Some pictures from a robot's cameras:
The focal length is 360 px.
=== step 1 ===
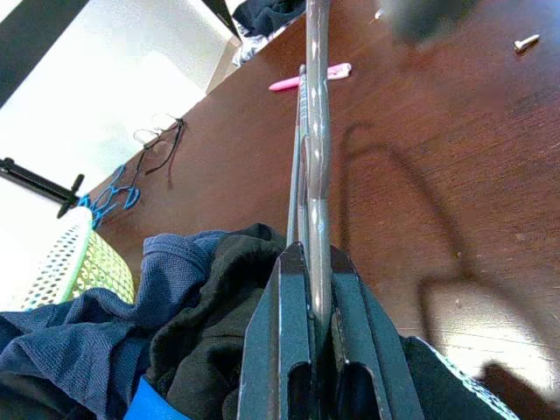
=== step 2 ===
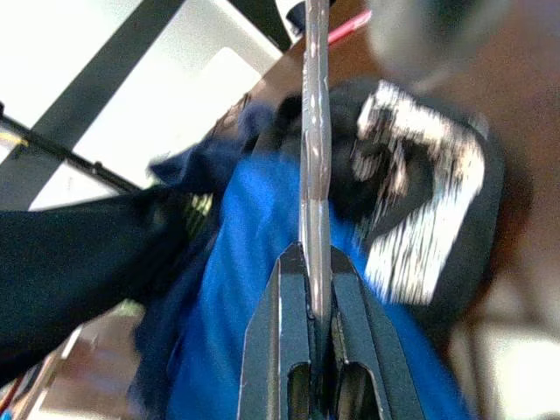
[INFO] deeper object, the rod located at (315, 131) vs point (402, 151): point (402, 151)
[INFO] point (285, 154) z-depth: 26cm
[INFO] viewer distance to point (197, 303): 25cm
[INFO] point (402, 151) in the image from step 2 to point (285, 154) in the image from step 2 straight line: 9cm
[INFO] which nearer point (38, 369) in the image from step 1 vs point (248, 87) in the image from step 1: point (38, 369) in the image from step 1
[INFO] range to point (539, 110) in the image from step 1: 19cm
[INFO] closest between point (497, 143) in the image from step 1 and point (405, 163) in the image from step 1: point (497, 143) in the image from step 1
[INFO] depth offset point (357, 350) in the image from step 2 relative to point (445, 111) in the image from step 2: -11cm
